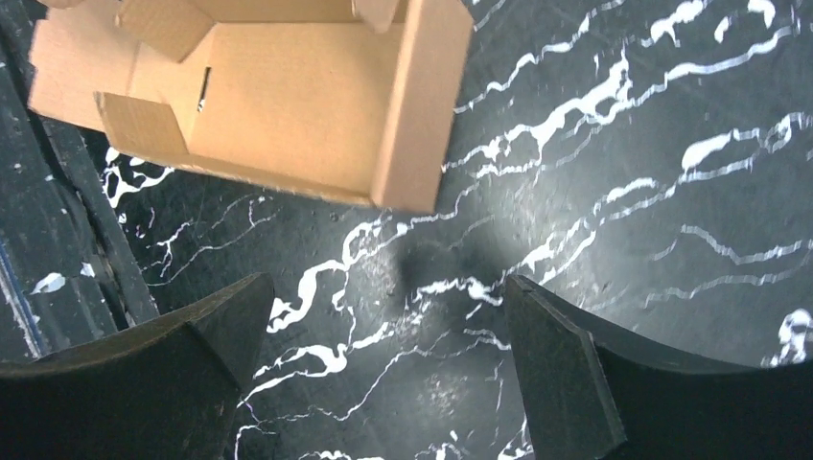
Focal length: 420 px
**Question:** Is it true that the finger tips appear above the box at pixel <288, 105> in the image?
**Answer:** No.

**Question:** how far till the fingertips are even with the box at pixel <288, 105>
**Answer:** That'd be 5.4 inches.

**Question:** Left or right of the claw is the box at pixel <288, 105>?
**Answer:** I'm going with left.

